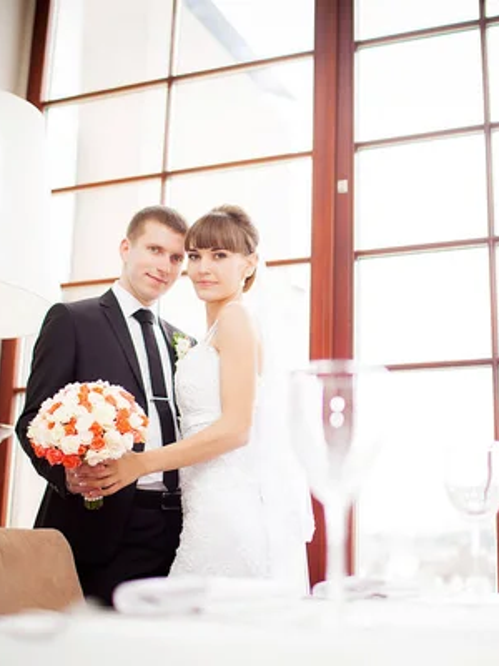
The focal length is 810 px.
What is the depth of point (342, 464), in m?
0.635
